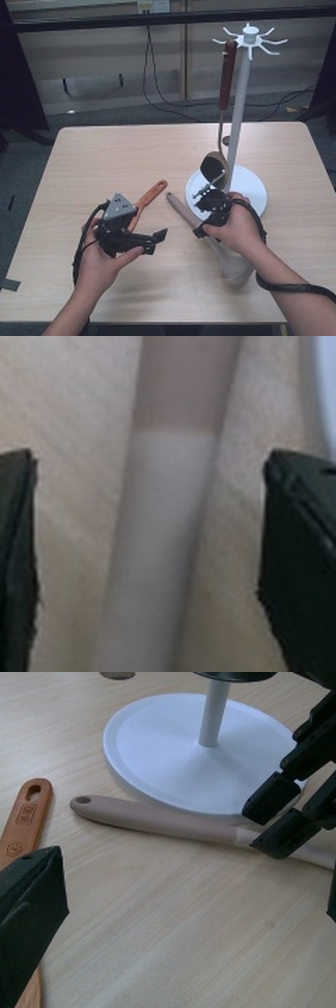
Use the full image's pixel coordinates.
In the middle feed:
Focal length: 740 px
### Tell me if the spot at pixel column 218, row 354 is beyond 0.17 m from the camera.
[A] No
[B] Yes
A

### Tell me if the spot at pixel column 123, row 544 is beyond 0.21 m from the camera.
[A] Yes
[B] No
B

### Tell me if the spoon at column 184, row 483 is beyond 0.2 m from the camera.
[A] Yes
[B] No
B

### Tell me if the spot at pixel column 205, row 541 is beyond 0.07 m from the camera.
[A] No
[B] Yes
B

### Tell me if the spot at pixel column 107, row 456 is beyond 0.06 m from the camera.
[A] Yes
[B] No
A

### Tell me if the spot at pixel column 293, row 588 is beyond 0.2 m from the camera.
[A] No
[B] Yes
A

